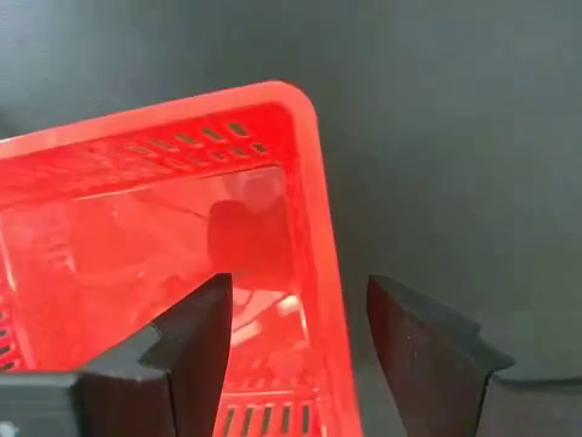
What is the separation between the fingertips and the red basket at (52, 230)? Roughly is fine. 12 centimeters.
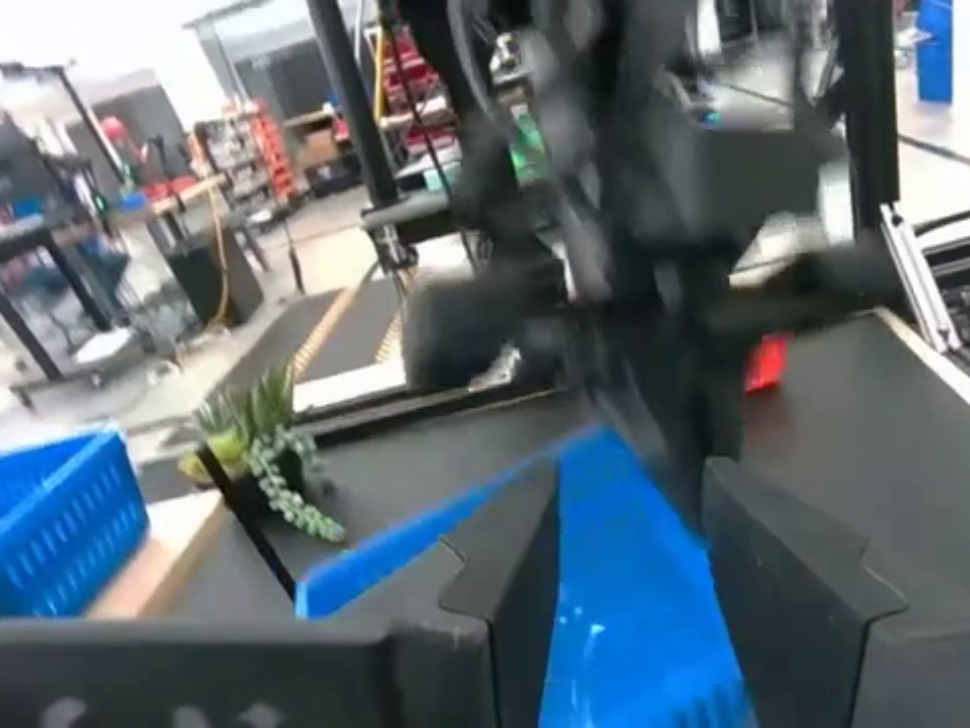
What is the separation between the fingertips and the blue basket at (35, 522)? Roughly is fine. 32 centimeters.
